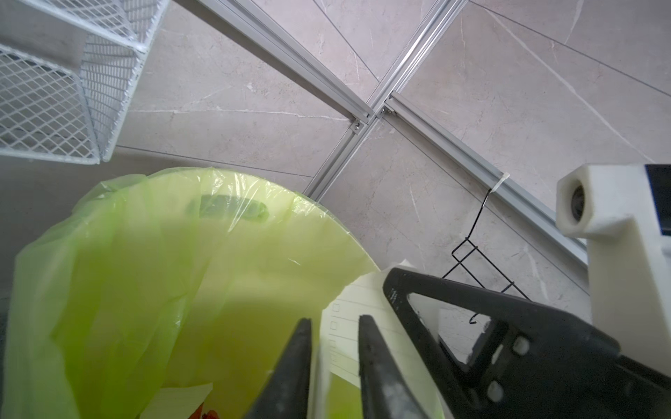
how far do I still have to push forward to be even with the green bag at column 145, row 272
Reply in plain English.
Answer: The forward offset of the green bag at column 145, row 272 from the gripper's fingertips along the approach axis is 6.9 centimetres.
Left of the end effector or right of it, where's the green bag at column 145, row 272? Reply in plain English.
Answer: From the hand's current position, the green bag at column 145, row 272 is to the left.
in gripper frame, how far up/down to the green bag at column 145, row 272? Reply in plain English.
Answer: The up/down offset of the green bag at column 145, row 272 from the tool axis, in the gripper's own frame, is 3.4 centimetres down.
